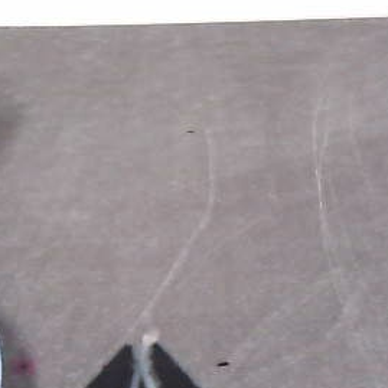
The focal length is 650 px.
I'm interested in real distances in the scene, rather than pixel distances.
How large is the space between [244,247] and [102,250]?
3.09 inches

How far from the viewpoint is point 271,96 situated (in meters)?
0.549

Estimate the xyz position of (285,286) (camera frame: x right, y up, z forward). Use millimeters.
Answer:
(46, -47, 334)

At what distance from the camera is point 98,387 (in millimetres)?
104

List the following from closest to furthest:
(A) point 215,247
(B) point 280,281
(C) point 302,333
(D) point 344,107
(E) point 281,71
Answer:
(C) point 302,333 < (B) point 280,281 < (A) point 215,247 < (D) point 344,107 < (E) point 281,71

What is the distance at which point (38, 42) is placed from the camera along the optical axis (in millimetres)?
666

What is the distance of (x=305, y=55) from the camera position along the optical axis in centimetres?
63.6

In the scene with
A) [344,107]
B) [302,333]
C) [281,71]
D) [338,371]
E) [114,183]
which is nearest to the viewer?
[338,371]

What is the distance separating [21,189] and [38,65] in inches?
9.04

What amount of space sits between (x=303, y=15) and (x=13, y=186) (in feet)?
1.452

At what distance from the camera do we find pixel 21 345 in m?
0.293

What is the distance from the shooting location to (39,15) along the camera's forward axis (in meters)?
0.708

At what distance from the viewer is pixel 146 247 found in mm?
361

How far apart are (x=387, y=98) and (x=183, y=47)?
21.1cm

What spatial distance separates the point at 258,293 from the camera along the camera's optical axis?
327 millimetres

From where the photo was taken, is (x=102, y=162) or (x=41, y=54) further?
(x=41, y=54)

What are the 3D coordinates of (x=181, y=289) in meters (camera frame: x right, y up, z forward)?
(-0.007, -0.049, 0.330)

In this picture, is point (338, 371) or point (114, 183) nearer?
point (338, 371)

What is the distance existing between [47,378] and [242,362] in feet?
0.284

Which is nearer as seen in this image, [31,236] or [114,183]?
[31,236]

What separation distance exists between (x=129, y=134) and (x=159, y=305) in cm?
19.5

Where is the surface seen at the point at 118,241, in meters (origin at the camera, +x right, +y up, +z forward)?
(-0.042, -0.027, 0.364)

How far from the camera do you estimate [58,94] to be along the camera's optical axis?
0.548 m
